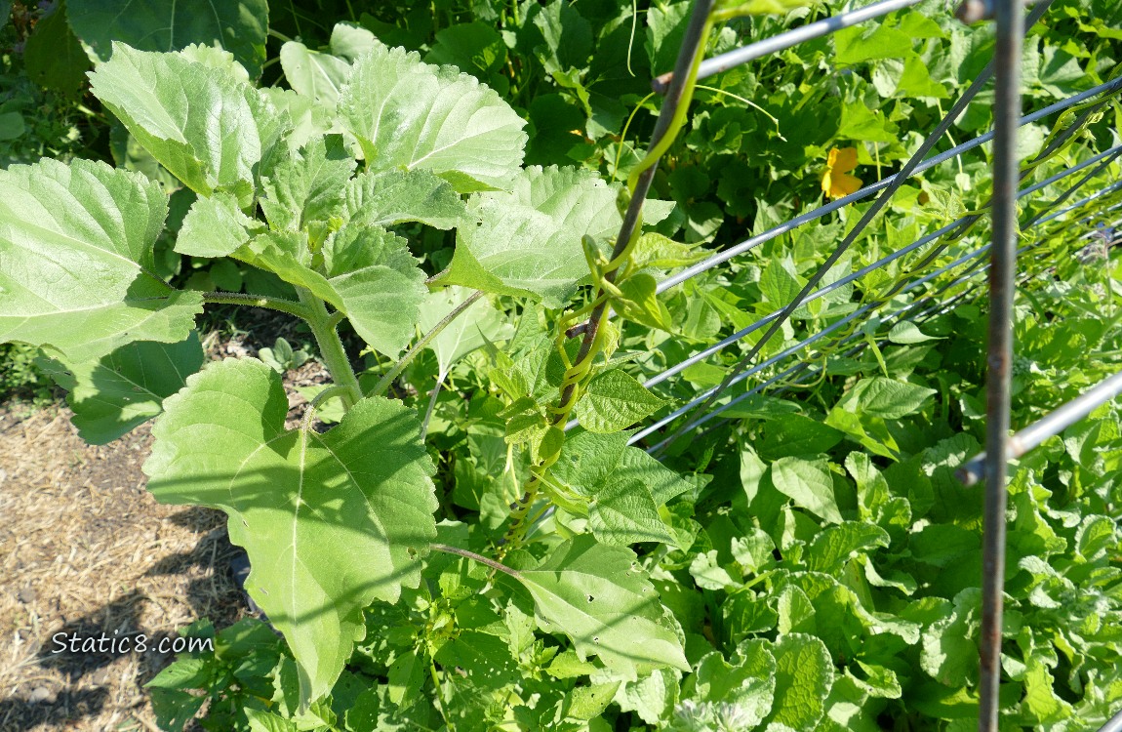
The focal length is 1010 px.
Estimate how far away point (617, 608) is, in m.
0.942
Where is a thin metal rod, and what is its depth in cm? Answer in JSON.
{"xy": [866, 191], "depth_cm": 98.2}
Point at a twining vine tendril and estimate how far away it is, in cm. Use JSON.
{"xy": [596, 312], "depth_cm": 74.0}
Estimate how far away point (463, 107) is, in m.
1.000
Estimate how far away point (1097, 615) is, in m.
1.200
